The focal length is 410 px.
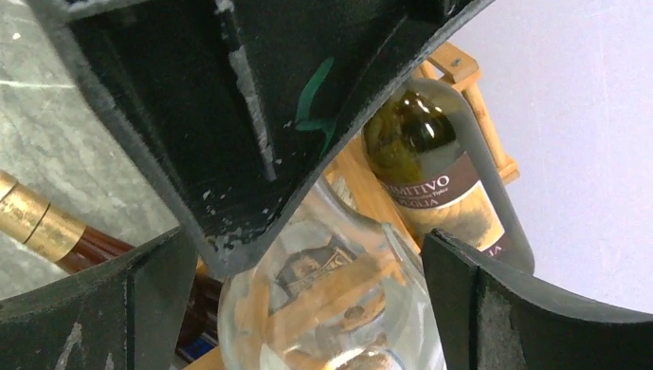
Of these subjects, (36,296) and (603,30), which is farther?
(603,30)

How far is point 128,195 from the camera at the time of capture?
346mm

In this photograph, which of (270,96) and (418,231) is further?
(418,231)

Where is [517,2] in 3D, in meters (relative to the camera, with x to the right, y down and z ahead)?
(0.198, -0.189, 0.423)

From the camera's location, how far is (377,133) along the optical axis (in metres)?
0.254

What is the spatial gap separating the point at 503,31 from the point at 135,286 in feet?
1.503

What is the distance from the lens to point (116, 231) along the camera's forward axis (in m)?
0.338

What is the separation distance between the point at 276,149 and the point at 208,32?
0.030 metres

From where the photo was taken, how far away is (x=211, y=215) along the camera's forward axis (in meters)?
0.096

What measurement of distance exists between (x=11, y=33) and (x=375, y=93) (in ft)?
1.046

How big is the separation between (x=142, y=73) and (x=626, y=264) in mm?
567

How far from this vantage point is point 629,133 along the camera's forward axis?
1.367ft

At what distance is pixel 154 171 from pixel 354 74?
4.4 cm

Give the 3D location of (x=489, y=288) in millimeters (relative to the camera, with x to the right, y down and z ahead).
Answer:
(36, 23, 89)

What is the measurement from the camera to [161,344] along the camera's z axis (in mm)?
118

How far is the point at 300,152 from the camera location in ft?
0.307

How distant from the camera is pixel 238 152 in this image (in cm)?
8.7

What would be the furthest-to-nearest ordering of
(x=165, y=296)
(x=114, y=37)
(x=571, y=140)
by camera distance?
(x=571, y=140) → (x=165, y=296) → (x=114, y=37)

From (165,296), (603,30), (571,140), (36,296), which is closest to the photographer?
(36,296)

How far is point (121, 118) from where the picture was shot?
0.064 metres

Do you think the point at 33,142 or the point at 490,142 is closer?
the point at 33,142

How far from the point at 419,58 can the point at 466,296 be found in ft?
0.195

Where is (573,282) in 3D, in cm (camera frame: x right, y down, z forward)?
(31.5, 12.4, 52.0)
